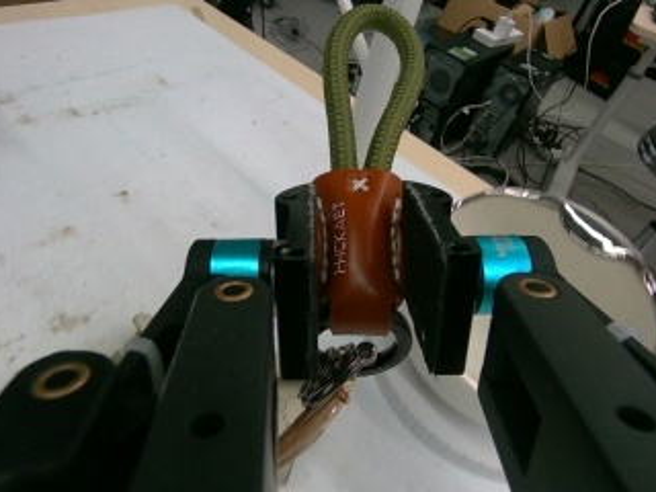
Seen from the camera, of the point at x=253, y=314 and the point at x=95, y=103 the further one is the point at x=95, y=103.
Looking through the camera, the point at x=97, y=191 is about 33.7 cm away.
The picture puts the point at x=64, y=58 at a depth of 45.2 cm.
